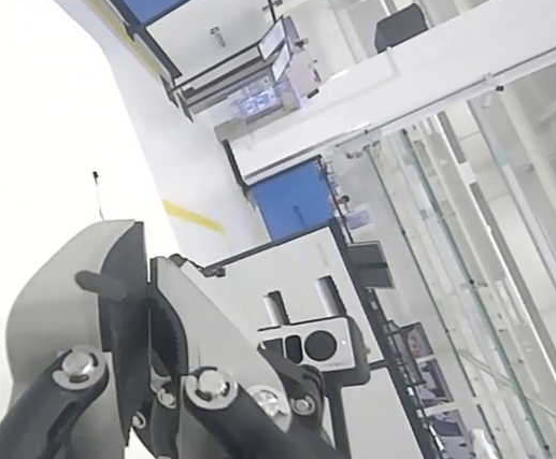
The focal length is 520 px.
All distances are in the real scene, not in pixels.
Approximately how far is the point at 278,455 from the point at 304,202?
441.8cm

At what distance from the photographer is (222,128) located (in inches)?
170.52

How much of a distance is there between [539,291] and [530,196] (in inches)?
33.88

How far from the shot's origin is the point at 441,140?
4.90 meters

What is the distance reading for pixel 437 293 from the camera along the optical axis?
5091 millimetres

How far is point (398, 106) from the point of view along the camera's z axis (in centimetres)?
330.2

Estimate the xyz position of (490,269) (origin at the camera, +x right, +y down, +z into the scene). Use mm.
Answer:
(1810, 360, 5002)

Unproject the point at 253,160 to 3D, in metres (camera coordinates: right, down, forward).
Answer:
(-0.192, -0.514, 3.836)

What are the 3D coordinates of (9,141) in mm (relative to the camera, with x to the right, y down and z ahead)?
(-214, -73, 365)

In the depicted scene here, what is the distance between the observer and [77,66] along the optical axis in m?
0.58

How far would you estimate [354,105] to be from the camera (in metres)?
3.47

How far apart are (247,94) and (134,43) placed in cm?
107.4

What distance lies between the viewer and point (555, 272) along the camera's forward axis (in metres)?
4.61

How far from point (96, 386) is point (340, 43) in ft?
15.39

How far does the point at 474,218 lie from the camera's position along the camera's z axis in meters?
4.97

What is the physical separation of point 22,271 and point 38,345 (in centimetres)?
25.5

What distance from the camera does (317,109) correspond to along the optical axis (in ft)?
11.80
